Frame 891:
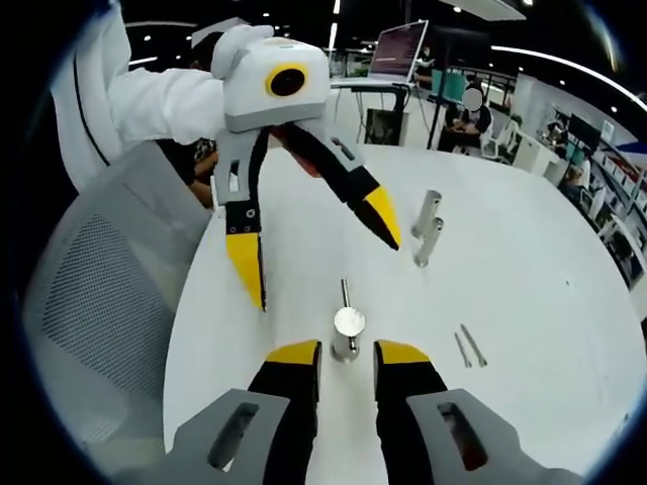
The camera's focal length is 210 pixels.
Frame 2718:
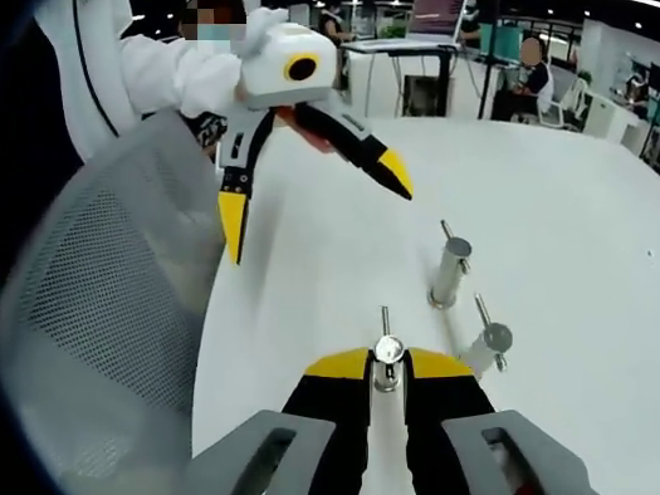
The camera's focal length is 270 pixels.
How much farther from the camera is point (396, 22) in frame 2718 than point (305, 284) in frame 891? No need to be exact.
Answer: 3087 mm
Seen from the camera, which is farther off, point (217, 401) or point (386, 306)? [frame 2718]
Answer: point (386, 306)
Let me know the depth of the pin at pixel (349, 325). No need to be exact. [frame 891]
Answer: 120 mm
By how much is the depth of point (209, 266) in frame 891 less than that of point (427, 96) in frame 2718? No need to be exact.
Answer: 1840 mm
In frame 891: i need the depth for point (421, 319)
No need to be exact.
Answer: 188 mm
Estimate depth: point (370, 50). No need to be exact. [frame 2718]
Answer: 477 mm
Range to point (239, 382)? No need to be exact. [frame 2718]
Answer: 179 mm
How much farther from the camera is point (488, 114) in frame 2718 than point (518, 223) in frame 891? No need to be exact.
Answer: 1361 mm
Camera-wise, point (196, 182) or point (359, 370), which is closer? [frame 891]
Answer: point (359, 370)
